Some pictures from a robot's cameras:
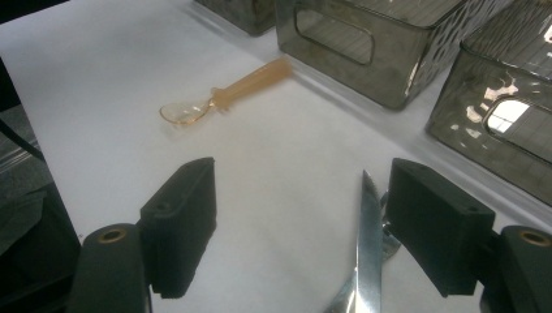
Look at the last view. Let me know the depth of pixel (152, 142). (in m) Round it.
0.25 m
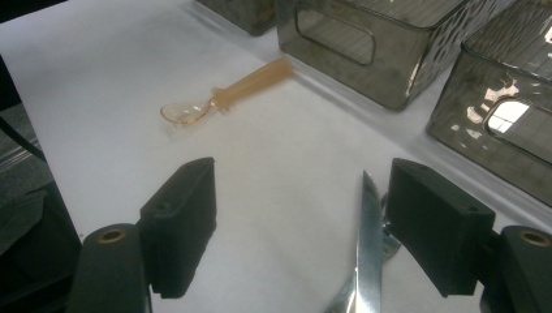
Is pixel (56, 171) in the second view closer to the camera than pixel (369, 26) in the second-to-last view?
No
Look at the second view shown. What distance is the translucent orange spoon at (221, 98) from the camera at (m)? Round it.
0.26 m
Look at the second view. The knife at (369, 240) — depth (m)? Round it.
0.17 m
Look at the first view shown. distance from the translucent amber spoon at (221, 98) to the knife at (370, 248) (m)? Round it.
0.18 m
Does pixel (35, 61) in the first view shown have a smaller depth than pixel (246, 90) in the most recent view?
No
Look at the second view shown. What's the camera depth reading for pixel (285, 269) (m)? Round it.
0.17 m
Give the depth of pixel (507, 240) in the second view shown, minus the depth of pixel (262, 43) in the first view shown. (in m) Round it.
-0.25 m
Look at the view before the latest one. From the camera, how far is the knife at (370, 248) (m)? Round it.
0.17 m
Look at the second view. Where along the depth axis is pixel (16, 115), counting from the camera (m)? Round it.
1.24 m
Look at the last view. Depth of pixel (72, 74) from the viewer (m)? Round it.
0.31 m
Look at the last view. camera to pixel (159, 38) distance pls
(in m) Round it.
0.34 m
